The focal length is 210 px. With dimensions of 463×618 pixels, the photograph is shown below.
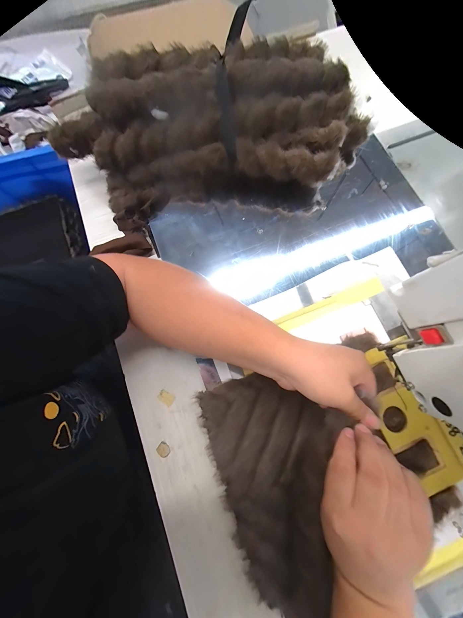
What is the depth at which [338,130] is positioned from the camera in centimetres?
32.2

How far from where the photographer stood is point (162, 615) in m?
0.339

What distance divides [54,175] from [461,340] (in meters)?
0.818

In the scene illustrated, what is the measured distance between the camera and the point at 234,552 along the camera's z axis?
280 millimetres

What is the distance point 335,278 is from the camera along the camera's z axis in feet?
1.167

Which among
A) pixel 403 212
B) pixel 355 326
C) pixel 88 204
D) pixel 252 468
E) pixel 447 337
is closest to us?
pixel 447 337

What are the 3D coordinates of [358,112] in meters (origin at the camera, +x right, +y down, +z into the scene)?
(0.212, -0.329, 0.356)

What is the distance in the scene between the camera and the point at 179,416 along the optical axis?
1.055 ft

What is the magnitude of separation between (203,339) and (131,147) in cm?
31.8

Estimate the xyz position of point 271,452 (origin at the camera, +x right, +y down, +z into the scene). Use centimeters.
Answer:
(5.2, 18.6, 27.7)

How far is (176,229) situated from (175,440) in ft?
1.096

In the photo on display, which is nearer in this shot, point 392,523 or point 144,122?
point 392,523

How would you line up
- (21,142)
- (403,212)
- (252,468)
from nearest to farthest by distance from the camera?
(252,468) < (403,212) < (21,142)

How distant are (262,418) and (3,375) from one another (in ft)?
0.970

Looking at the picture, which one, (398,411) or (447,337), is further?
(398,411)

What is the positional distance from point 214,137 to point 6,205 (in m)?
0.649

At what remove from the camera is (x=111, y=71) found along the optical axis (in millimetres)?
321

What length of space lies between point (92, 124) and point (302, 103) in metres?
0.323

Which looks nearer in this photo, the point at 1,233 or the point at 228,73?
the point at 228,73

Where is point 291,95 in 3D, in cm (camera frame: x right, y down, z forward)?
(9.1, -32.6, 32.4)

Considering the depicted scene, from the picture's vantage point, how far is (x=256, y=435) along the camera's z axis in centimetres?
28.0

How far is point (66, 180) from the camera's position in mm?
560

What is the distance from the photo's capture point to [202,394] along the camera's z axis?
298mm
